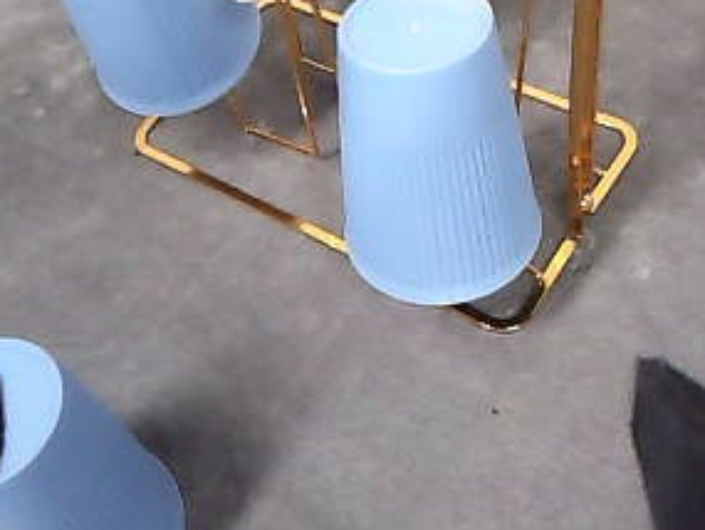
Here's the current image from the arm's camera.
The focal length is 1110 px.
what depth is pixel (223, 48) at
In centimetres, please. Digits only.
47.7
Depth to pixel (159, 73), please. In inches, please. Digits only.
18.4
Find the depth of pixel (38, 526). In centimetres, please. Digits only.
37.5
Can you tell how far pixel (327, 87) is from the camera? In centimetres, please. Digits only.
57.8
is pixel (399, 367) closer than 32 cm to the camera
No.
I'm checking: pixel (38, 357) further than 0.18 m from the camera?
Yes.
